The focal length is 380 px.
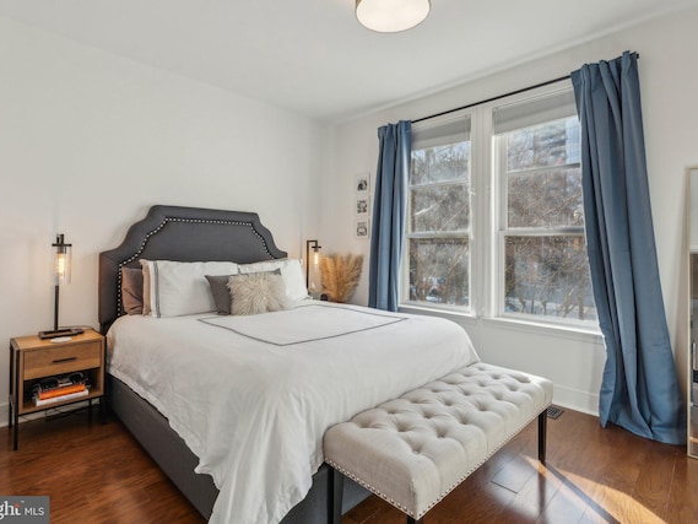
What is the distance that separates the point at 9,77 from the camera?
255 cm

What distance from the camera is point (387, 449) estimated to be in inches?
51.6

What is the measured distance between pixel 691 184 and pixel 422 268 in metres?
2.11

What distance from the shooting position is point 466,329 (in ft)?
11.1

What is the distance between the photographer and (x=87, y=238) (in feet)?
9.39

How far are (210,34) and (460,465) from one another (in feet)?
9.89

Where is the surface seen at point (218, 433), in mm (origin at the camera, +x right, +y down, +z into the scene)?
(-500, 663, 1481)

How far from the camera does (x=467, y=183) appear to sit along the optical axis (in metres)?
3.41

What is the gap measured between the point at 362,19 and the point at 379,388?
2.04 m

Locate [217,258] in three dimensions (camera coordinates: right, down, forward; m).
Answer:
(-1.17, -0.03, 3.43)

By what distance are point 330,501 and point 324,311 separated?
1.55 meters

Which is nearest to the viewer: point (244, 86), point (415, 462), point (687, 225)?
point (415, 462)

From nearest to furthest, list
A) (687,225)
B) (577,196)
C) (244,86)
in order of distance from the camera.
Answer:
(687,225) < (577,196) < (244,86)

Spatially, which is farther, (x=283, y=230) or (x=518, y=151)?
(x=283, y=230)

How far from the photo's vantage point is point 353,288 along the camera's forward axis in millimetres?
4265

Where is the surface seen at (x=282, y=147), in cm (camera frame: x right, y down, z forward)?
(-71, -122, 410)

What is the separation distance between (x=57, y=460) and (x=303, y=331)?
4.88 ft

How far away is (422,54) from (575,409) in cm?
287

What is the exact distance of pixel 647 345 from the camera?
7.61 ft

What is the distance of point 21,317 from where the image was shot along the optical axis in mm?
2605

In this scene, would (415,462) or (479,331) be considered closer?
(415,462)

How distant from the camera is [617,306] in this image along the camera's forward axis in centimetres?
241

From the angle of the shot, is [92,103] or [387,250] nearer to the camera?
[92,103]
